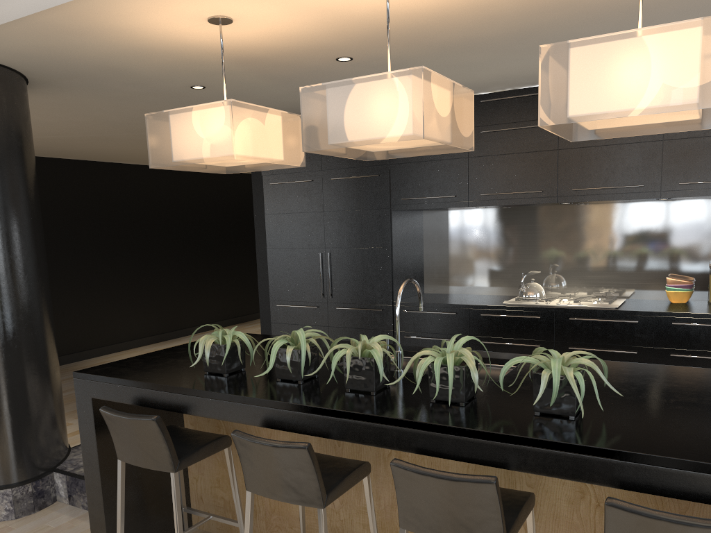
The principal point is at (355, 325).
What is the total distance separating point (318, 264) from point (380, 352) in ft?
11.8

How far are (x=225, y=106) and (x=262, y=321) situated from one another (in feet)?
12.7

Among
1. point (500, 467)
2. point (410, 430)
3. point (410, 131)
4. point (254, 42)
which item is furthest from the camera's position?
point (254, 42)

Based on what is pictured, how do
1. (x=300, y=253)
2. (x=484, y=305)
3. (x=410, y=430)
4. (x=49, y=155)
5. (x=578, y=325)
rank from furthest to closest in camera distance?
(x=49, y=155) > (x=300, y=253) > (x=484, y=305) > (x=578, y=325) > (x=410, y=430)

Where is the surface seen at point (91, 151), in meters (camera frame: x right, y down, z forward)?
(-3.26, -2.15, 7.57)

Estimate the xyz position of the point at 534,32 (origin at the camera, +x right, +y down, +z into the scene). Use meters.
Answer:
(0.97, -1.59, 3.33)

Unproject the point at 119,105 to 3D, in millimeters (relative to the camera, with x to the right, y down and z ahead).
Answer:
(-1878, -1748, 4883)

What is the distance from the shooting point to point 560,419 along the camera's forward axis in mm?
2069

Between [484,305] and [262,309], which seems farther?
[262,309]

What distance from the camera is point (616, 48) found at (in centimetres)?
189

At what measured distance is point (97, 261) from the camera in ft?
28.4

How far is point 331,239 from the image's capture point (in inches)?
228

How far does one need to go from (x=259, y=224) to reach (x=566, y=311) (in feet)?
10.3

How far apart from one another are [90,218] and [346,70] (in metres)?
5.80

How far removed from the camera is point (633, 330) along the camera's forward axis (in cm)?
460

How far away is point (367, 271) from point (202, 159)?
299 centimetres

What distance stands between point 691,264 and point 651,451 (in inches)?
149

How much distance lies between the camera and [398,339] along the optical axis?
274 cm

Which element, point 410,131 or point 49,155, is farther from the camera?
point 49,155

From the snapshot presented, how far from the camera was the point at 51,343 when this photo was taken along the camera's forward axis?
160 inches

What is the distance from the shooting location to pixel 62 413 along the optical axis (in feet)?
13.9

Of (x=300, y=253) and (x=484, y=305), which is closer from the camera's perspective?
(x=484, y=305)

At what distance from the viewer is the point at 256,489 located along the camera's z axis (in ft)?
8.08
